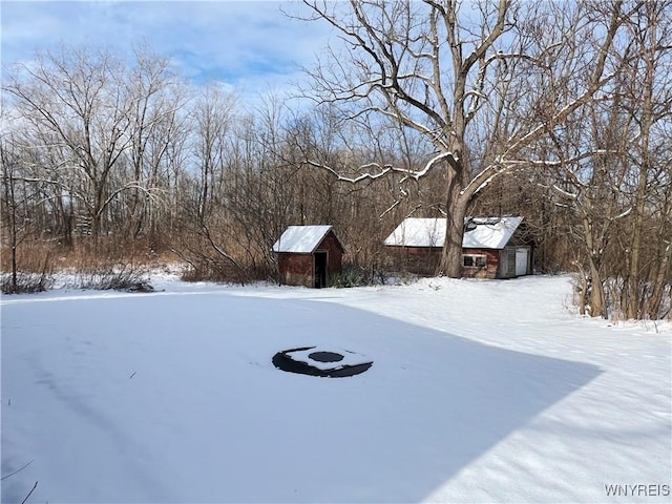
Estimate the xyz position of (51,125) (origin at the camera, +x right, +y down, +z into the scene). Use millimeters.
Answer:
(-17162, -7645, 25047)

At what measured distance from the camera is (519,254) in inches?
918

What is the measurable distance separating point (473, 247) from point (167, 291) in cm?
1551

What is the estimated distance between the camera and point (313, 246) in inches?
603

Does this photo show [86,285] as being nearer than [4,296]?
No

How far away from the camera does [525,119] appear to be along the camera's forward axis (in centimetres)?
1169

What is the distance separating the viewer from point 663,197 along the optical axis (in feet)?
28.5

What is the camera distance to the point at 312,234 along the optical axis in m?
15.9

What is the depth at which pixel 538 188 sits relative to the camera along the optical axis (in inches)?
475

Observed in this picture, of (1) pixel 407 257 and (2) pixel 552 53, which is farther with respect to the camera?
(1) pixel 407 257

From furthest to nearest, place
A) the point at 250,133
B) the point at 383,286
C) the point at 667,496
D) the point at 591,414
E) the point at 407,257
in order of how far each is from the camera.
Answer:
the point at 250,133
the point at 407,257
the point at 383,286
the point at 591,414
the point at 667,496

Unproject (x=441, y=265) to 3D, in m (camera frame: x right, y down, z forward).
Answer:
(4.79, 0.60, 18.80)

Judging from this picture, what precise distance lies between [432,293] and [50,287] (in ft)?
37.1

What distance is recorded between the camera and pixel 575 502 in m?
2.59

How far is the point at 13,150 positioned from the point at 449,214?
22.5 m

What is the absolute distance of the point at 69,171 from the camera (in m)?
26.5

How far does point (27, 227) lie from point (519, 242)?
24.4 meters

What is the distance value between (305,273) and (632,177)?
10.4 meters

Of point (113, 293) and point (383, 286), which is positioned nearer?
point (113, 293)

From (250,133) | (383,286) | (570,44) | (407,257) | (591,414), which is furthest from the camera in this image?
(250,133)

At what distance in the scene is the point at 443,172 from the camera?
27281 mm

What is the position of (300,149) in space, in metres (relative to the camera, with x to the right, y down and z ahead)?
(-1.75, -5.09, 20.61)

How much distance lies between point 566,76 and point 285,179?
39.3ft
